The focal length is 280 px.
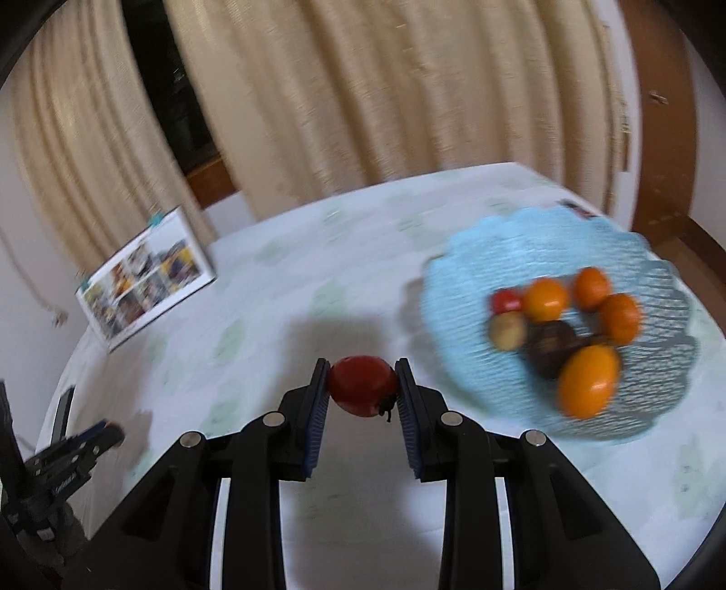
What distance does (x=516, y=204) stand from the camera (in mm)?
335

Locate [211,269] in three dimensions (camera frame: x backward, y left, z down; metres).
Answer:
(-0.420, 0.249, -0.048)

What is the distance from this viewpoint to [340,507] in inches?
5.41

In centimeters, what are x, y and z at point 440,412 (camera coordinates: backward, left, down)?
(-8.1, -2.5, 3.6)

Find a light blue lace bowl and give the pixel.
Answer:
(463, 272)

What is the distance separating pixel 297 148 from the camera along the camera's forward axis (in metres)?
0.575

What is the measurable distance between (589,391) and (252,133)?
0.755m

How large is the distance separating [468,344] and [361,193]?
1.222ft

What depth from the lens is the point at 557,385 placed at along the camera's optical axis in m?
0.147

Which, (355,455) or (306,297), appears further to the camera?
(306,297)

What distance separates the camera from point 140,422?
0.747 feet

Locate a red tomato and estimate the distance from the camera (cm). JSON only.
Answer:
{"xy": [362, 384], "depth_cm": 10.4}

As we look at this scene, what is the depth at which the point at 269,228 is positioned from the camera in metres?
0.471

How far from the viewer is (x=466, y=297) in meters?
0.202

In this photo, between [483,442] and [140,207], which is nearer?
[483,442]

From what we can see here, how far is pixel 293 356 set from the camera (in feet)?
0.809

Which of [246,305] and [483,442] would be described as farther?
[246,305]

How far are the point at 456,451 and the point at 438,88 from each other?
0.666 m

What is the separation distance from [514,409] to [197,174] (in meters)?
0.870
